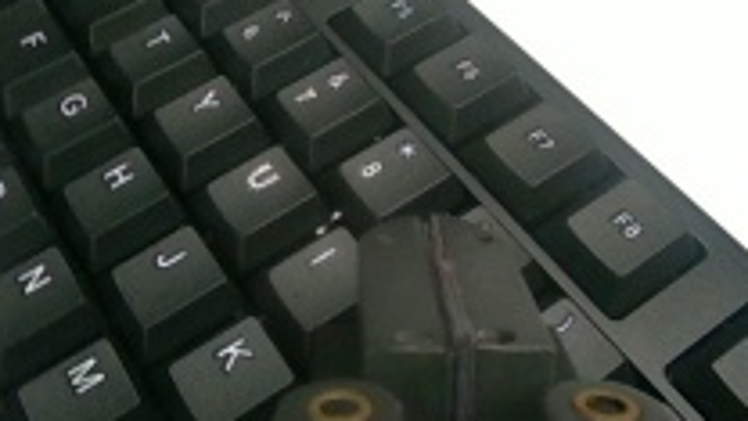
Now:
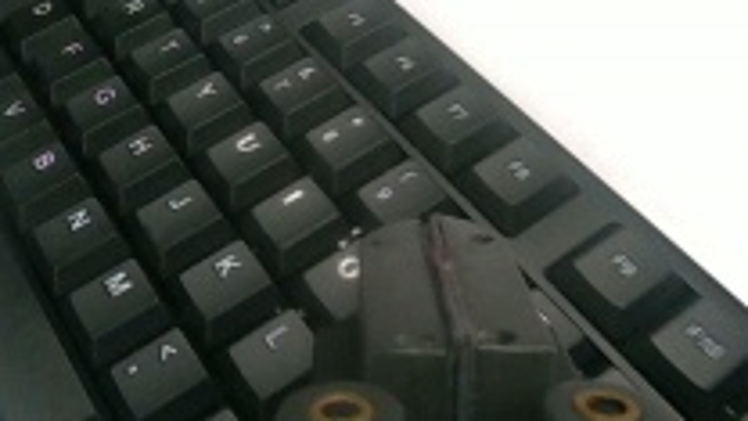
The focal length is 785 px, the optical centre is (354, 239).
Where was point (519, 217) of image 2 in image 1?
[629, 293]
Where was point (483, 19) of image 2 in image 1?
[552, 7]
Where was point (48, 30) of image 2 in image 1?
[4, 13]
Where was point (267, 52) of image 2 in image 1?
[287, 50]
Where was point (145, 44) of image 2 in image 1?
[128, 36]
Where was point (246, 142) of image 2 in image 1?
[259, 175]
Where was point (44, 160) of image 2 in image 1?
out of view
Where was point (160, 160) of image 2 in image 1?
[144, 197]
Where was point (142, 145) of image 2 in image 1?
[120, 176]
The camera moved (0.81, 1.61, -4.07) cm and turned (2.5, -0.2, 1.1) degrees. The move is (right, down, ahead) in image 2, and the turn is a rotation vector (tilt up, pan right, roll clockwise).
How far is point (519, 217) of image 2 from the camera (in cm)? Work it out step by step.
Match in image 1: (629, 293)
Lens distortion: small
Corrected for the turn = (629, 293) rotated by (-2.5, 0.2, -1.1) degrees = (634, 322)
Disparity in x = 634 - 519 = 115 px
Pixels from centre = 634 - 354 = 280 px
Depth = (focal length · move right - pixels from centre · move ahead) / disparity = (785 · 0.81 - 280 · (-4.07)) / 115 = (635.85 - (-1139.6)) / 115 = 1775.45 / 115 = 15.4 cm
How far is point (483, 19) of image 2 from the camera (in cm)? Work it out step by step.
Match in image 1: (552, 7)
Lens distortion: small
Corrected for the turn = (552, 7) rotated by (-2.5, 0.2, -1.1) degrees = (548, 40)
Disparity in x = 548 - 483 = 65 px
Pixels from centre = 548 - 354 = 194 px
Depth = (focal length · move right - pixels from centre · move ahead) / disparity = (785 · 0.81 - 194 · (-4.07)) / 65 = (635.85 - (-789.58)) / 65 = 1425.43 / 65 = 21.9 cm
